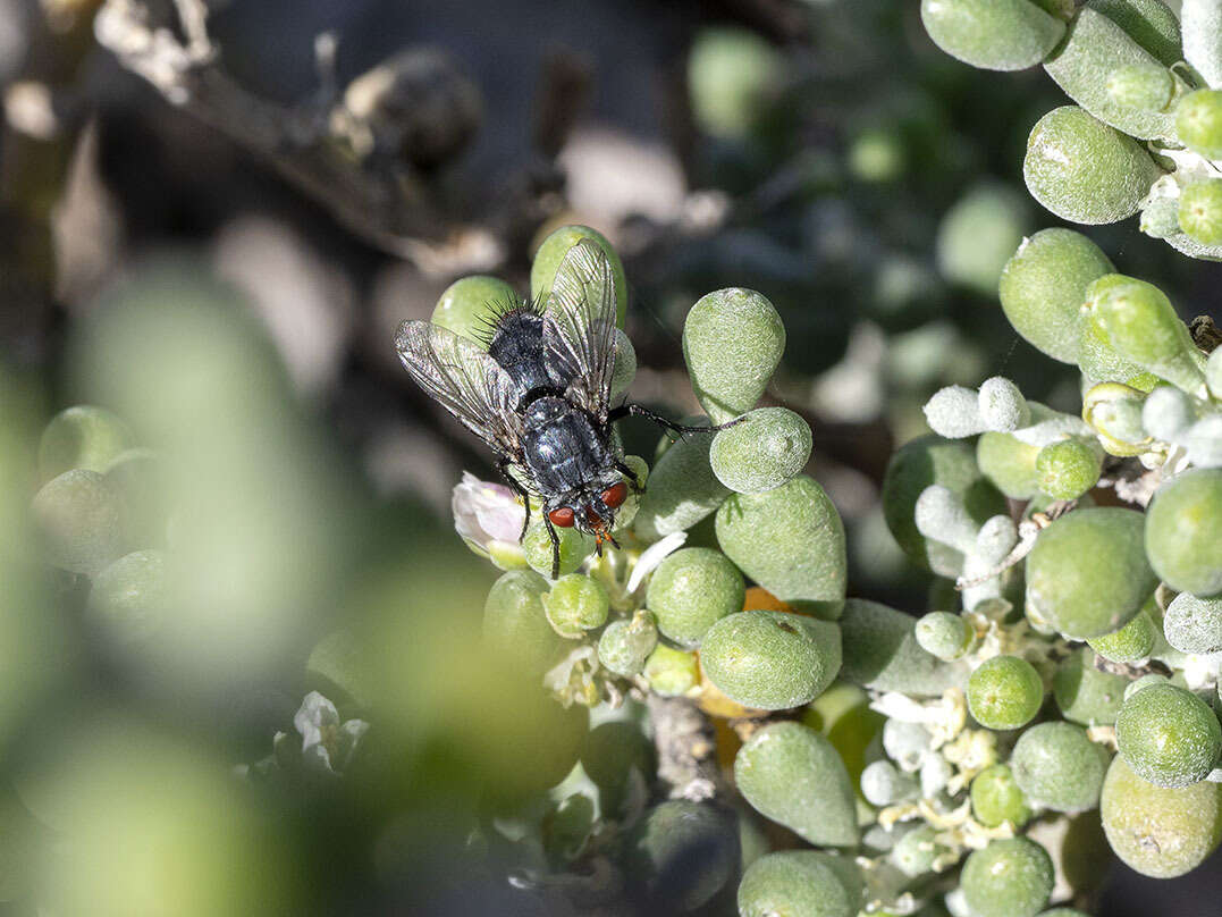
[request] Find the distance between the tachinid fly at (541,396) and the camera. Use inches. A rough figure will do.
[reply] Estimated at 3 inches.
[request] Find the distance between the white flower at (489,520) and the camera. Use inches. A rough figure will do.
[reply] Estimated at 3 inches.
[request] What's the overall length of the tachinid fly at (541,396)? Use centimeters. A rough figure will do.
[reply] I'd say 1 centimeter.
